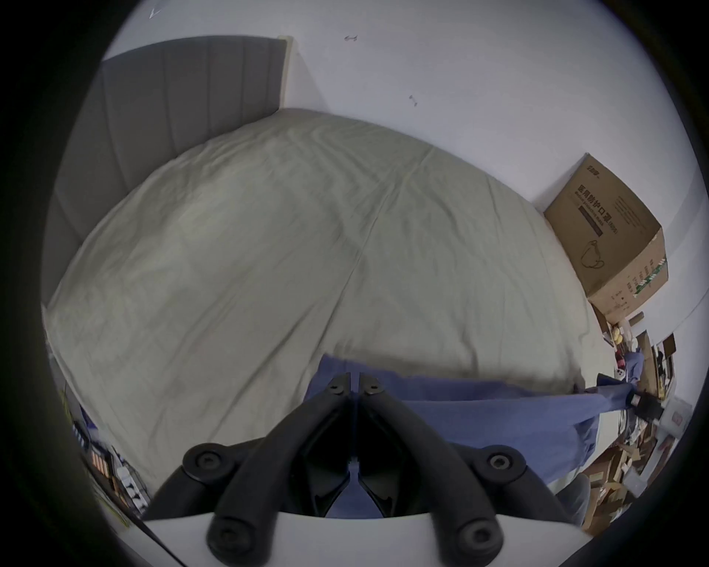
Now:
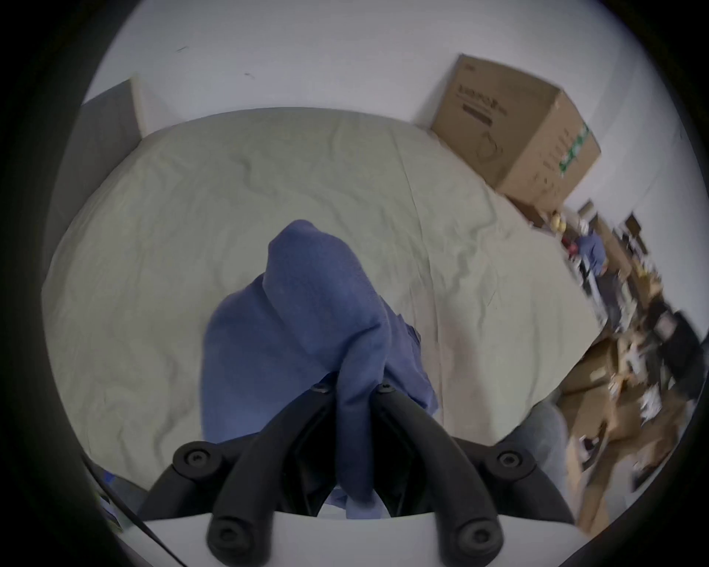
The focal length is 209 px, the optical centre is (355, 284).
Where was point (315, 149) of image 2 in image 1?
[494, 222]
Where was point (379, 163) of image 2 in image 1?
[534, 256]
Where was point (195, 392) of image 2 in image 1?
hidden
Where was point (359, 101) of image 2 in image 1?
[499, 169]
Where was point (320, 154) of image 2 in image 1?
[500, 231]
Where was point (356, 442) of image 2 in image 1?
moved
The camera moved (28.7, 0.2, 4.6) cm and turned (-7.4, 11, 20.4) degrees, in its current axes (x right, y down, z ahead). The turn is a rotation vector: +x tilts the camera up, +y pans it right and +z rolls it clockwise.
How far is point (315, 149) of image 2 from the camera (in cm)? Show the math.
In image 1: (494, 222)
Lens distortion: too large to triangulate
Estimated depth ≈ 44.0 cm
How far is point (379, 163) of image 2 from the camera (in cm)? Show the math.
In image 1: (534, 256)
Lens distortion: too large to triangulate
Estimated depth ≈ 46.3 cm
